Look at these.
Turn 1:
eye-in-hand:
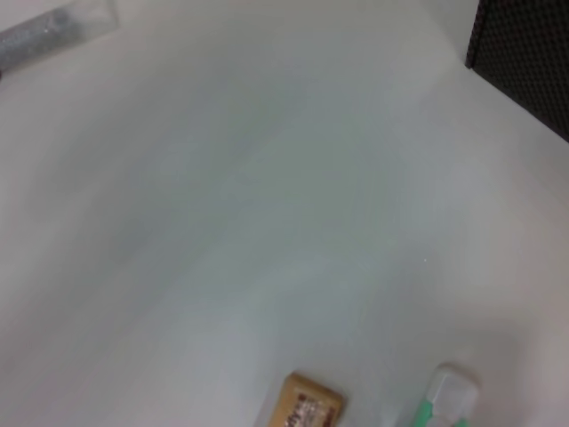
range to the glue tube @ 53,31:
237 mm
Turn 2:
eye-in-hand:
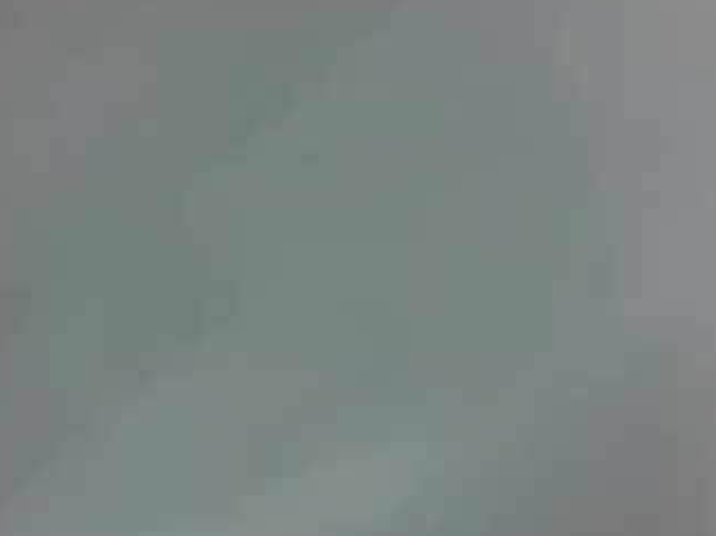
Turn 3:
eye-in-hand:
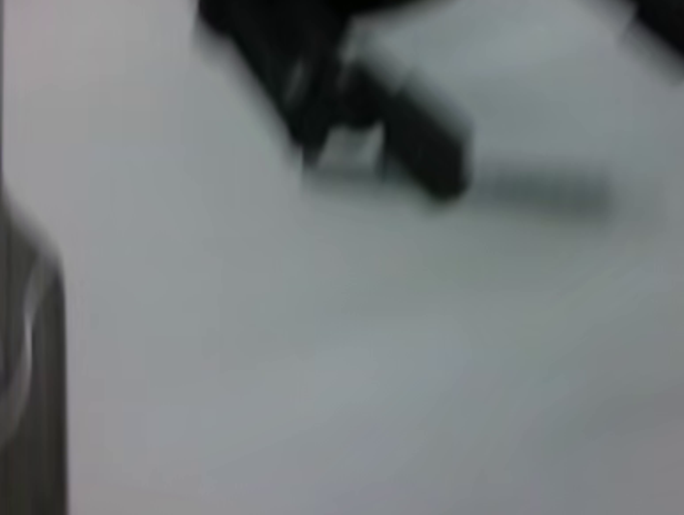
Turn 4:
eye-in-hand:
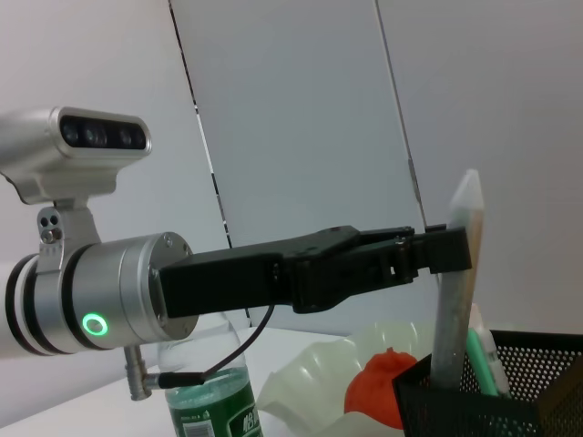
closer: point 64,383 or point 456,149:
Point 456,149
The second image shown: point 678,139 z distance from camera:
197 mm
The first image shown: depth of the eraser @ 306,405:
191 mm
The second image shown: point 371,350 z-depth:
199 mm
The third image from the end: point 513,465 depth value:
193 mm
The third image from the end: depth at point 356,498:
196 mm
